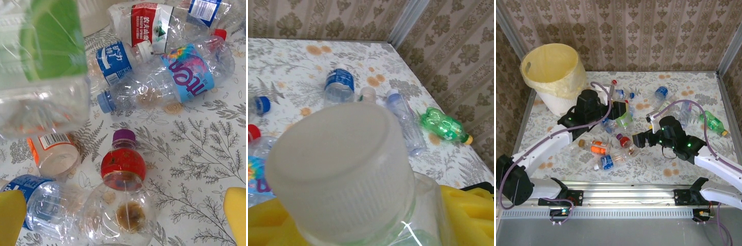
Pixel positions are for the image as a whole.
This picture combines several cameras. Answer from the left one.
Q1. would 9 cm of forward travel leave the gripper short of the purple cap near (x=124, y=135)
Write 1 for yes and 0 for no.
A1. 1

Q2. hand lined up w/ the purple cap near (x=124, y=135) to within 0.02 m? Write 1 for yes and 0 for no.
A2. 0

